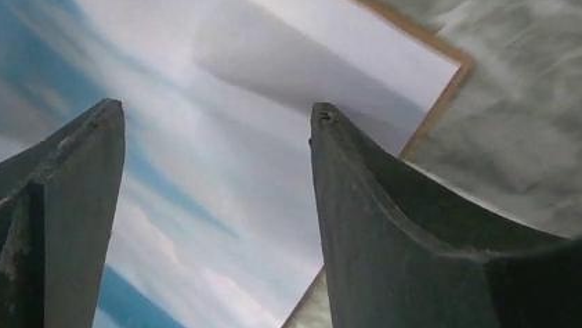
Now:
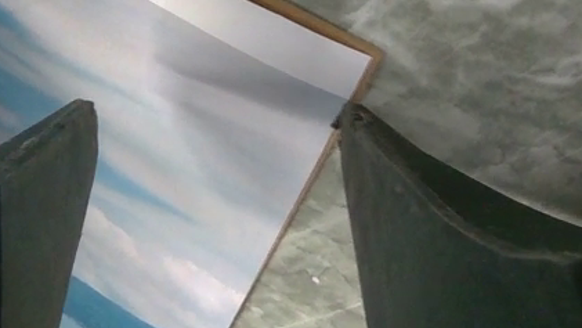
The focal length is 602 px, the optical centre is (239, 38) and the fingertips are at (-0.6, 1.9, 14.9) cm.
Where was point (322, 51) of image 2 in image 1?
[406, 55]
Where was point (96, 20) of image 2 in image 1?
[162, 5]
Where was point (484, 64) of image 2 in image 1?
out of view
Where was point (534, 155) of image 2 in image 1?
out of view
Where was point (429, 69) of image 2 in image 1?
[524, 82]
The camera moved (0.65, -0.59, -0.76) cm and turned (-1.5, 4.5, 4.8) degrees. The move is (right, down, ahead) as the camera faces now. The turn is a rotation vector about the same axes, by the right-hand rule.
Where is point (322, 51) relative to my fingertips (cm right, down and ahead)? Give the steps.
Match in image 1: (406, 55)
Lens distortion: small
Corrected for the turn = (406, 55) rotated by (1.5, -4.5, -4.8) degrees = (356, 27)
Shift in x = 356 - 322 = 34 px
Pixels from centre = 356 - 239 = 117 px
Depth = (focal length * move right - pixels from centre * move ahead) / shift = (602 * 0.65 - 117 * (-0.76)) / 34 = (391.3 - (-88.92)) / 34 = 480.22 / 34 = 14.1 cm
Right of the camera = (x - centre x) * depth / focal length = (322 - 239) * 14.1 / 602 = 1.9 cm
Down from the camera = (y - centre y) * depth / focal length = (51 - 38) * 14.1 / 602 = 0.3 cm
From the fingertips = (right, down, depth) - fingertips = (1.9, 0.3, 14.1) - (-0.6, 1.9, 14.9) = (2.5, -1.6, -0.8) cm
Between the fingers? maybe
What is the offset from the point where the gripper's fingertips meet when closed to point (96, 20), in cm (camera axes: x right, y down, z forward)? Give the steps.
Match in image 1: (162, 5)
Lens distortion: small
Corrected for the turn = (162, 5) rotated by (1.5, -4.5, -4.8) degrees = (110, -3)
Shift in y = -3 - 20 = -23 px
Pixels from centre = -3 - 38 = -41 px
Depth = (focal length * move down - pixels from centre * move ahead) / shift = (602 * (-0.59) - (-41) * (-0.76)) / (-23) = (-355.18 - 31.16) / (-23) = -386.34 / (-23) = 16.8 cm
Right of the camera = (x - centre x) * depth / focal length = (96 - 239) * 16.8 / 602 = -4.0 cm
Down from the camera = (y - centre y) * depth / focal length = (20 - 38) * 16.8 / 602 = -0.5 cm
From the fingertips = (right, down, depth) - fingertips = (-4.0, -0.5, 16.8) - (-0.6, 1.9, 14.9) = (-3.4, -2.4, 1.9) cm
Between the fingers? no
